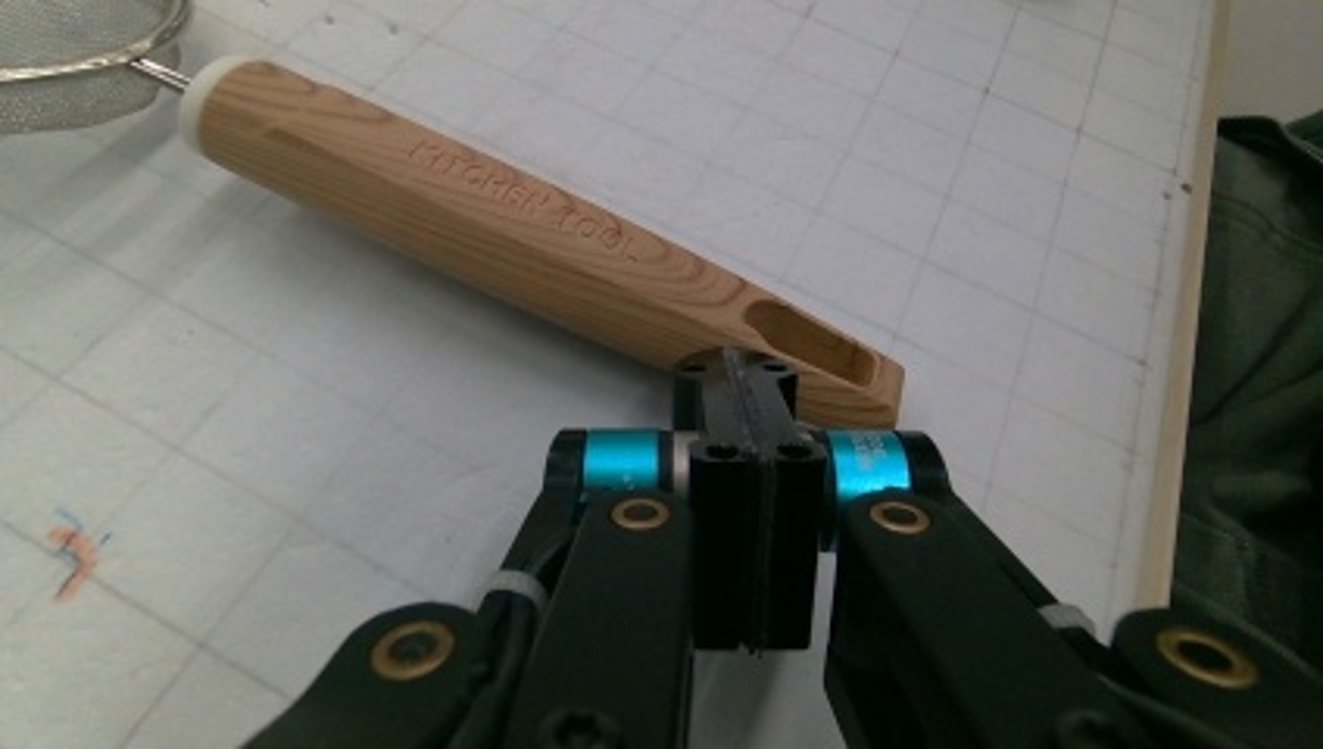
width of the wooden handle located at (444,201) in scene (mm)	19
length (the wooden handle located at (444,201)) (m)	0.12
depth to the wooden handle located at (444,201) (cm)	11
